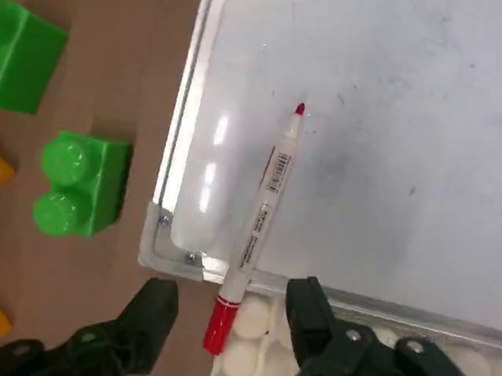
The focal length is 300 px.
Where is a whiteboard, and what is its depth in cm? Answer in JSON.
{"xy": [376, 156], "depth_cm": 19.8}
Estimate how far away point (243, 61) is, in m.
0.189
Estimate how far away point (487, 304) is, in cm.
21.1
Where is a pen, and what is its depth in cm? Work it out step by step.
Pixel: (259, 228)
Opposite edges: (210, 352), (303, 103)
Span in pixels = sqrt((303 - 210)^2 + (352 - 103)^2) = 266 px
Actual span: about 16.8 cm
Depth = focal length * actual span / span in pixels = 300 * 16.8 / 266 = 18.9 cm
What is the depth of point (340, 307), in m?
0.205
